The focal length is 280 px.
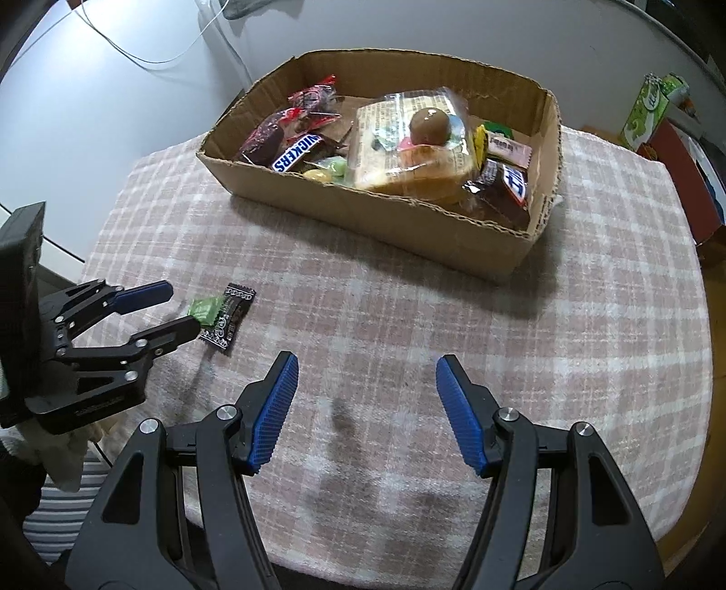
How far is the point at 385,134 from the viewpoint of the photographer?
0.177 metres

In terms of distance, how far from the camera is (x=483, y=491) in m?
0.119

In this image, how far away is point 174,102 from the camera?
1.308 feet

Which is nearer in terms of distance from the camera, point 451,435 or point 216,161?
point 451,435

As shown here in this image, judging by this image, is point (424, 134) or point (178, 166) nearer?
point (424, 134)

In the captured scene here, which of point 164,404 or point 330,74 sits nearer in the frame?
point 164,404

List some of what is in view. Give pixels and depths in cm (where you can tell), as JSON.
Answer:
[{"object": "cable", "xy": [155, 62]}, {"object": "tablecloth", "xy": [454, 318], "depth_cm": 16.2}, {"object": "black packet", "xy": [229, 325], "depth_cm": 17.9}, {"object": "green packet", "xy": [207, 309], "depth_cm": 18.7}, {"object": "green carton", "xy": [647, 114]}, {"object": "cardboard box", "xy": [377, 213], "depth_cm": 14.6}]

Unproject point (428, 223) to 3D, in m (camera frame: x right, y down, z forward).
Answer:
(0.031, -0.031, 0.131)

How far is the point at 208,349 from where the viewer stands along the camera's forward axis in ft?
0.601

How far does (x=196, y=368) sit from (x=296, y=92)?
285mm

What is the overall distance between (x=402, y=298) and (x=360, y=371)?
5.2 cm

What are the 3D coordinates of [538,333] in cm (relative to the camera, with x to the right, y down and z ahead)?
(10.8, 2.9, 14.7)

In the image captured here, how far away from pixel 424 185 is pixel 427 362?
0.341 feet

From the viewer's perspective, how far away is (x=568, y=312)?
14.7 cm

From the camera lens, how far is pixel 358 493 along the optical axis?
0.132 meters

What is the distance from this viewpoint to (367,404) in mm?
152

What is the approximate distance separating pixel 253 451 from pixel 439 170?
161 mm

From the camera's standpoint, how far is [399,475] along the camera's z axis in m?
0.133
